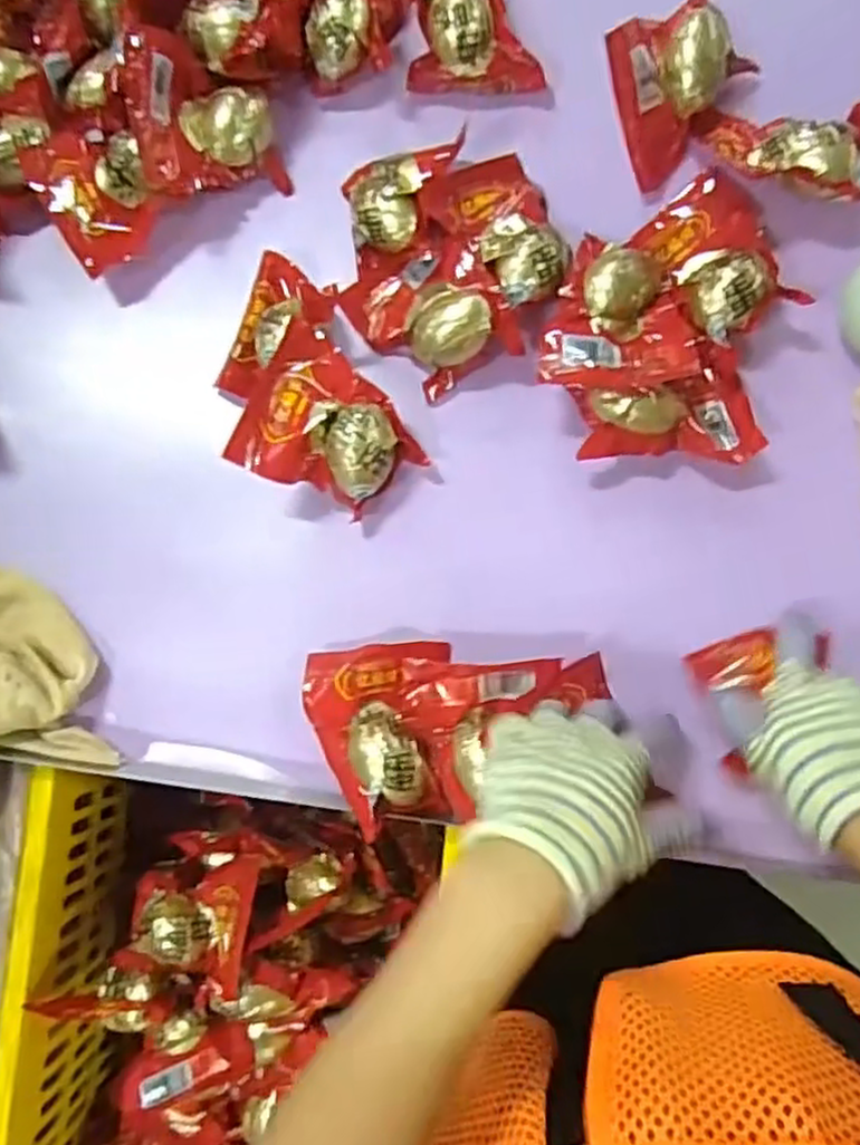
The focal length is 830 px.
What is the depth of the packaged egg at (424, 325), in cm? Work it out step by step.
Edges: (371, 348), (496, 277)
Real size: about 9.5 cm
Size in the image = sqrt((496 - 371)^2 + (348 - 277)^2) = 144 px
Depth = focal length * real size / size in the image = 830 * 9.5 / 144 = 54.8 cm
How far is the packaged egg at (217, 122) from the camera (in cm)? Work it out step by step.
Edges: (125, 35), (291, 194)
Real size: about 15.4 cm
Size in the image = sqrt((291 - 125)^2 + (194 - 35)^2) = 230 px
Depth = focal length * real size / size in the image = 830 * 15.4 / 230 = 55.6 cm
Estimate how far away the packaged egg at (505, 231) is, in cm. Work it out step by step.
Edges: (461, 167), (531, 306)
Real size: about 10.2 cm
Size in the image = sqrt((531 - 461)^2 + (306 - 167)^2) = 156 px
Depth = focal length * real size / size in the image = 830 * 10.2 / 156 = 54.3 cm
